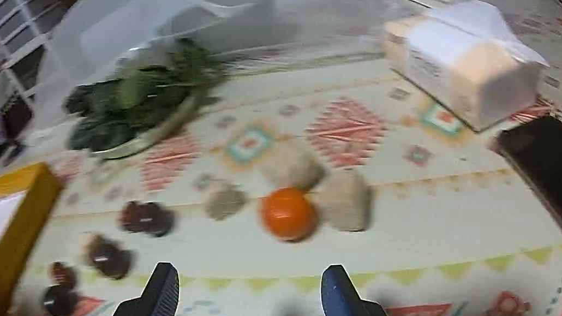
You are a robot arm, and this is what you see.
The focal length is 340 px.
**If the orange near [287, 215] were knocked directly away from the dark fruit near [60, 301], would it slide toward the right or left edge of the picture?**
right

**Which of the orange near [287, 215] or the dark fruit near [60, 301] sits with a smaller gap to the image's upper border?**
the orange

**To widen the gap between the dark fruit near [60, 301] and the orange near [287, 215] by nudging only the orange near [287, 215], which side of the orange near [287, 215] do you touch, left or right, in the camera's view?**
left

